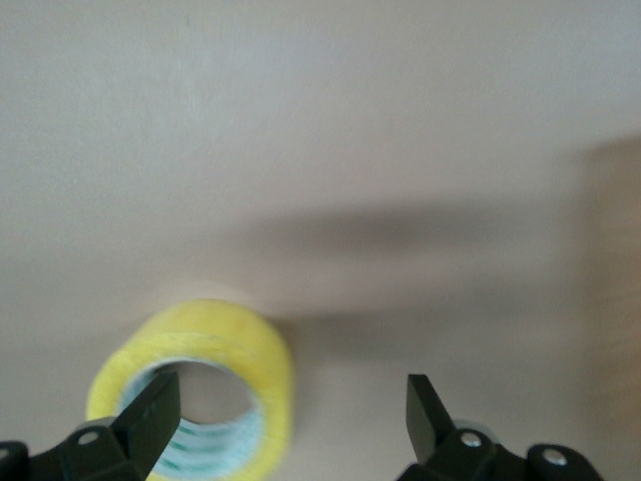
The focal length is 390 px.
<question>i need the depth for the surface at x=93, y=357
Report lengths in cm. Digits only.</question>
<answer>25.9</answer>
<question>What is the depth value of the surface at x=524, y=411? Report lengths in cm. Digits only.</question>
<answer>27.2</answer>
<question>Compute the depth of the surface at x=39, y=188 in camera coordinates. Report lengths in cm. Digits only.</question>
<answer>23.6</answer>
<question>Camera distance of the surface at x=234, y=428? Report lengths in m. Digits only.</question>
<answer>0.250</answer>
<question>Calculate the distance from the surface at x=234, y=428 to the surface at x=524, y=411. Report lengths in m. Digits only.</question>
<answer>0.201</answer>
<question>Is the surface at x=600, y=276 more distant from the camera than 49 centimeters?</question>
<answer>no</answer>
